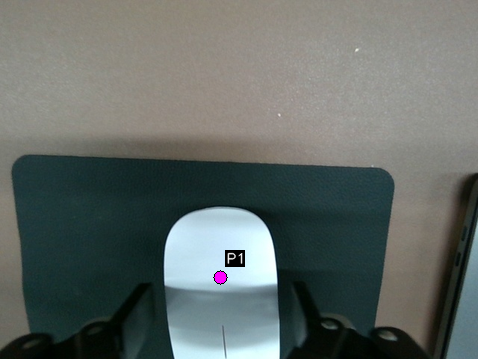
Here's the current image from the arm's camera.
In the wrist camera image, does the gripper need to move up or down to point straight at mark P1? up
